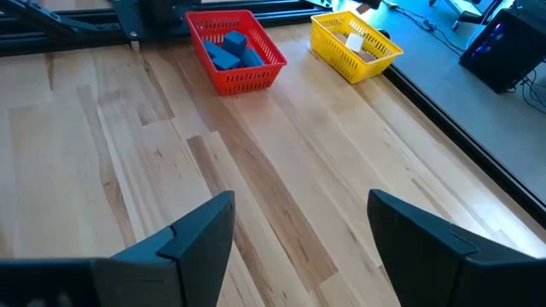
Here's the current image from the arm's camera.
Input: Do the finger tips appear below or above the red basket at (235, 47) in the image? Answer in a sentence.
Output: In the image, the finger tips are below the red basket at (235, 47).
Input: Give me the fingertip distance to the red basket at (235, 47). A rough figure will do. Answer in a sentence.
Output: The distance from the fingertips to the red basket at (235, 47) is 41 centimetres.
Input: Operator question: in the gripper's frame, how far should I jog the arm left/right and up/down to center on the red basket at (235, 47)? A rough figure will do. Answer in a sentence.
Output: The sideways and vertical offset from the gripper's axis to the red basket at (235, 47) is 8 centimetres to the left and 6 centimetres up.
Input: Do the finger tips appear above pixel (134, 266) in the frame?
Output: Yes.
